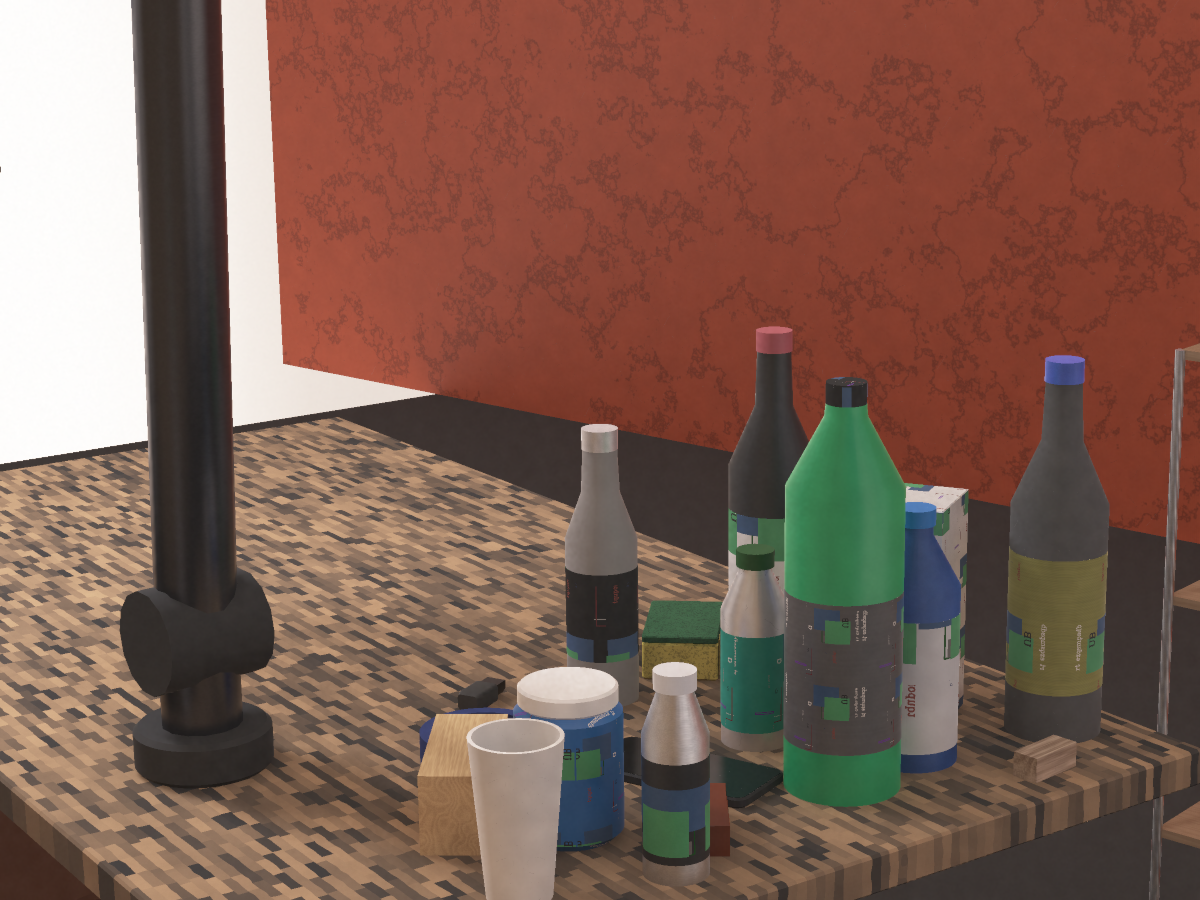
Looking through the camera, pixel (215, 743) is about 1.75 meters away.
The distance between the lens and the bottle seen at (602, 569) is 1.88 meters.
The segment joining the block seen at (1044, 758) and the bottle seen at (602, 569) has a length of 0.38 meters.
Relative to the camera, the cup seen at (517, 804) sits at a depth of 1.52 meters.
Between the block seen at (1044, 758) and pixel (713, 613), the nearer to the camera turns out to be the block seen at (1044, 758).
